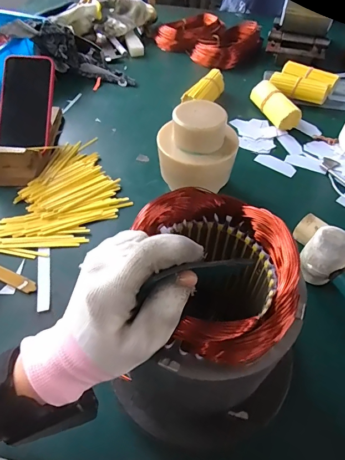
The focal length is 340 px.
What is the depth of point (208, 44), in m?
0.85
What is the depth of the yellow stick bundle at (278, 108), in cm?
65.9
